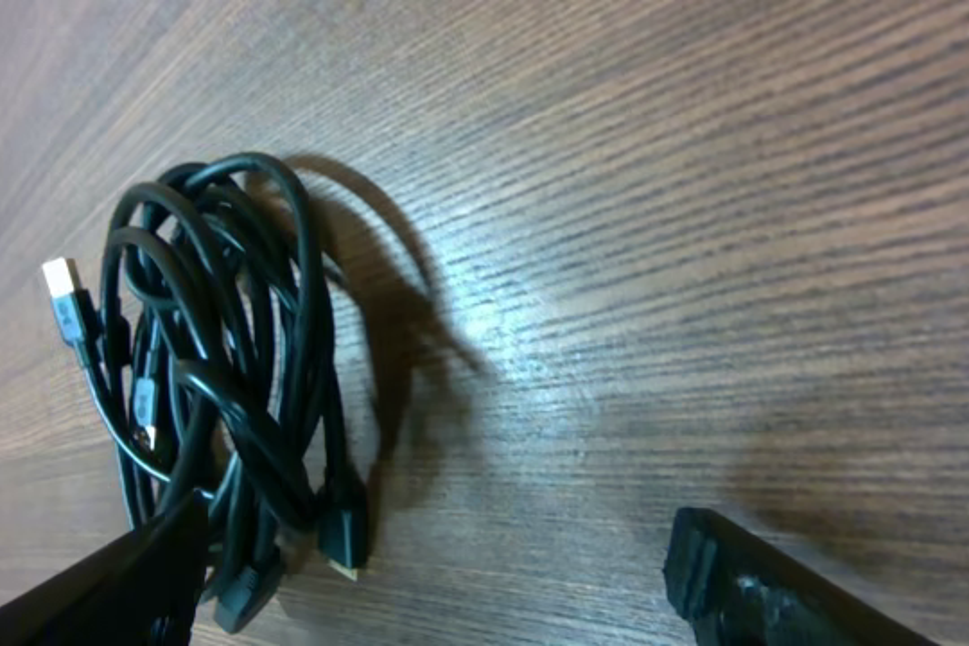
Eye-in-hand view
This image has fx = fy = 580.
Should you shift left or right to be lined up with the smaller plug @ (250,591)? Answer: left
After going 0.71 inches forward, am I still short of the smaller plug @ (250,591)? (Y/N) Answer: Y
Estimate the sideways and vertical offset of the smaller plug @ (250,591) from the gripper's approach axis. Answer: left 2.2 inches, down 2.6 inches
